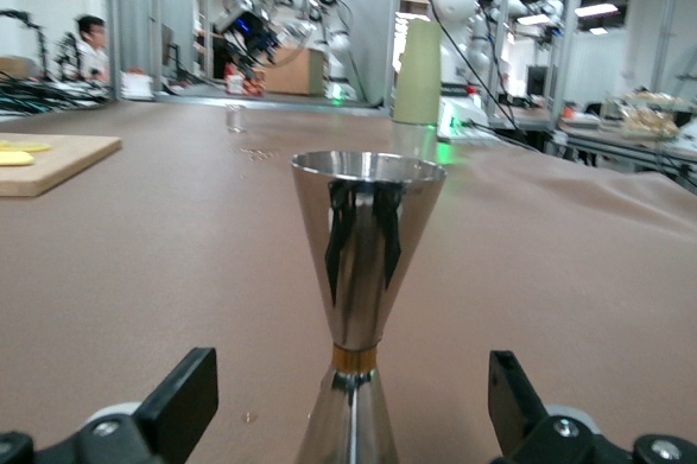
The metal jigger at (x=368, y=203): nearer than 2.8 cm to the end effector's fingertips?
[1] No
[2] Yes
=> 1
